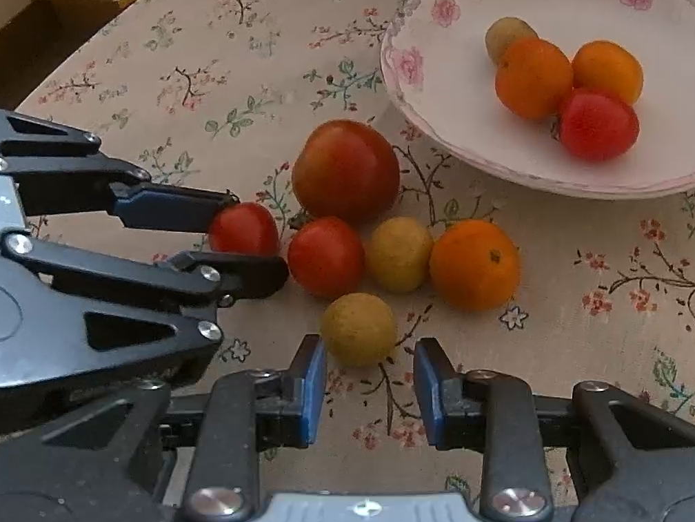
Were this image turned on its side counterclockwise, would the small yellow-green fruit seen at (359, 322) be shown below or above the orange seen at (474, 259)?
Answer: below
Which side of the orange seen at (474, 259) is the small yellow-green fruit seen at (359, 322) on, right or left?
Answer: left
